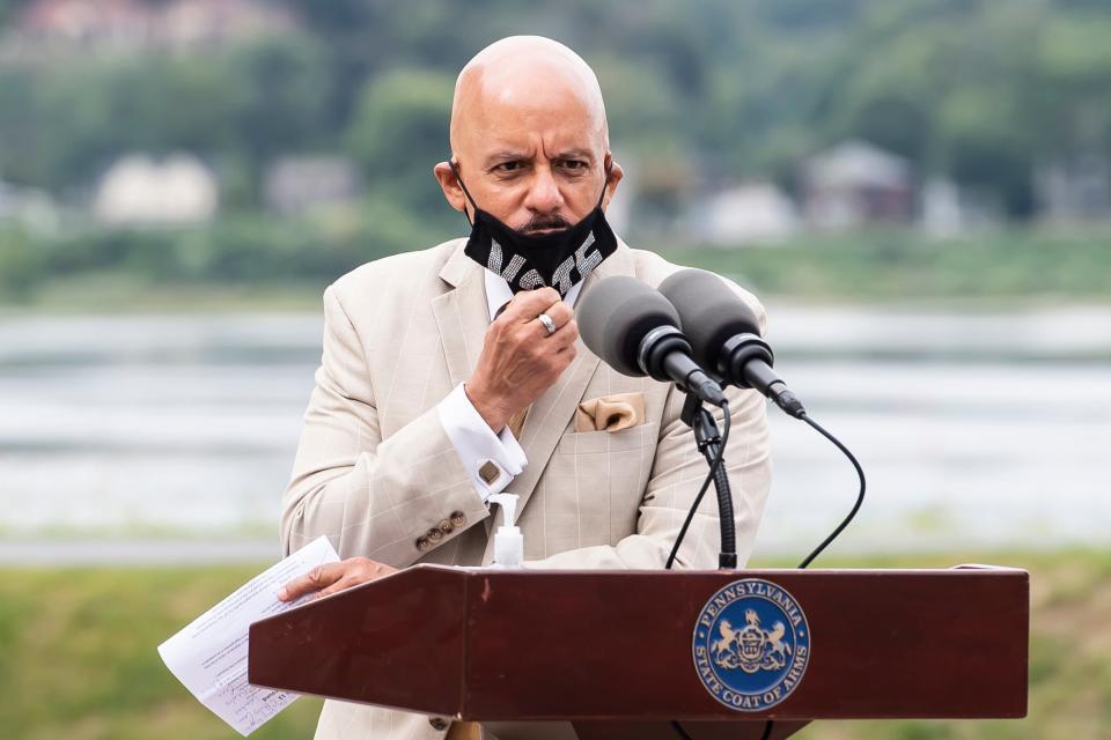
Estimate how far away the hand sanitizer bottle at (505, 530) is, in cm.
641.9
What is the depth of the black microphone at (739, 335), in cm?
641.5
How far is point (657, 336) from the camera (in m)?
6.411
